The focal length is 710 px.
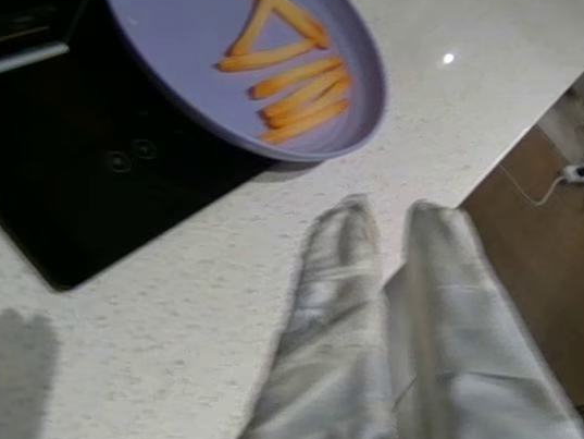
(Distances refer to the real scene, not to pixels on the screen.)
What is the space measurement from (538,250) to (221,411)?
1.826 metres

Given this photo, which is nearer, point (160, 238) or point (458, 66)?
point (160, 238)

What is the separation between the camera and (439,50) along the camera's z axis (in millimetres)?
615

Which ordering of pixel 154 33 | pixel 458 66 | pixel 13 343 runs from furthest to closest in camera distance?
pixel 458 66 > pixel 154 33 > pixel 13 343

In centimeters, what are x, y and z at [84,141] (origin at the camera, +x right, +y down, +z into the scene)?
(-10.3, -3.8, 35.8)

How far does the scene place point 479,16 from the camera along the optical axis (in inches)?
27.41

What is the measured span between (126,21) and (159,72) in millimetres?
49

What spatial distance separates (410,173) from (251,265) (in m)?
0.167

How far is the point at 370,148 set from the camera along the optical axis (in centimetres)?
48.7

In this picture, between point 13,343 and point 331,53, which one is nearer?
point 13,343

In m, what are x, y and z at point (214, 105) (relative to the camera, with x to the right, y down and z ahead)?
(-0.043, -0.065, 0.410)

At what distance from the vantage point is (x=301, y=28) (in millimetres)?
488

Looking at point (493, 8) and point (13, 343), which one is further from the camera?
point (493, 8)

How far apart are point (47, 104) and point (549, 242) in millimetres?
1904

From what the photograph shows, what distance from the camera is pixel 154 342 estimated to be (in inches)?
12.96

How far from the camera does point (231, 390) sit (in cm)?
33.8

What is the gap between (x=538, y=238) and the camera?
202.5 cm

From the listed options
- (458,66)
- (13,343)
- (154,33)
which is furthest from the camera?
(458,66)

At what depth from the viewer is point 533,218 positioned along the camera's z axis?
2.056m

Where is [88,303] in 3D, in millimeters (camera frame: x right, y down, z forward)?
(-91, 38, 321)

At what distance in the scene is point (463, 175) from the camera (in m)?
0.535

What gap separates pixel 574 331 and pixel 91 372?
184.6cm

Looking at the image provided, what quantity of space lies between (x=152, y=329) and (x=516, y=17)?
57.8 cm
